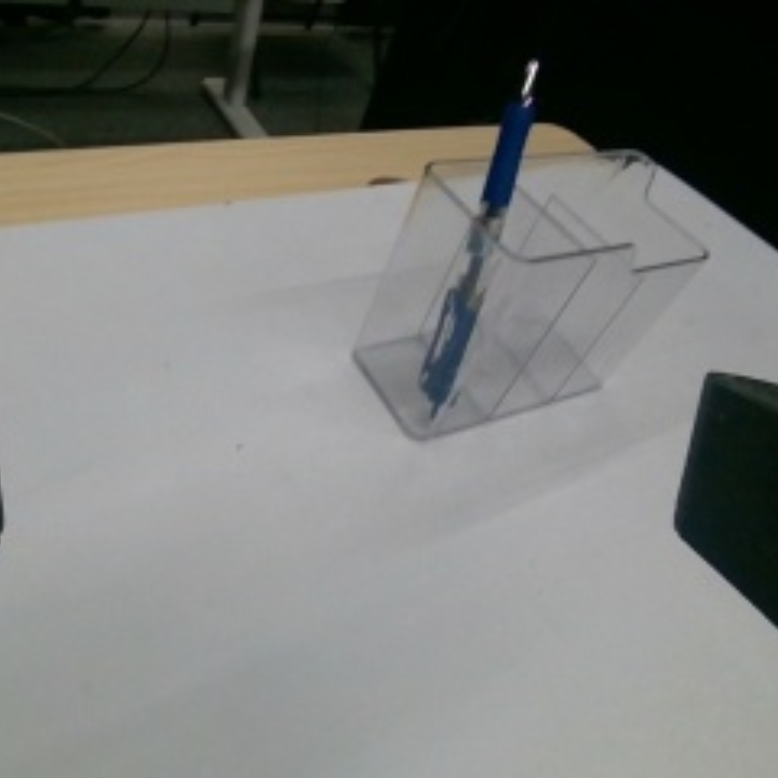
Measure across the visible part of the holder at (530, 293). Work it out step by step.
Physical size ≈ 14.7 cm
Edge pixels: (364, 322), (677, 227)
Size in the image = √((677 - 364)² + (322 - 227)²) = 327 px
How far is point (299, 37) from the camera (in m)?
2.248
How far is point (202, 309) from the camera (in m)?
0.338
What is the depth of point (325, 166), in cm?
49.8
